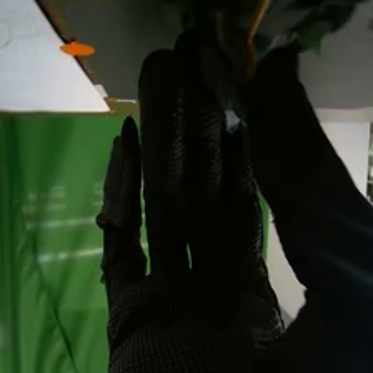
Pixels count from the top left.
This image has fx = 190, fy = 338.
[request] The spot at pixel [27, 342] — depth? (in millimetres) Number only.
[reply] 1058
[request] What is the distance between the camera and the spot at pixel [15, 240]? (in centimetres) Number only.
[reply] 101.2
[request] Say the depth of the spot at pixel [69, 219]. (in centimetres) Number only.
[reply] 109.5
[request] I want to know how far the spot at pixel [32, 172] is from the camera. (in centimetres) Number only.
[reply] 102.7
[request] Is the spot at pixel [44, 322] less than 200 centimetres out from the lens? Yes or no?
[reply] yes
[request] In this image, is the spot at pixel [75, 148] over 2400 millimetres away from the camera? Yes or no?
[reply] no
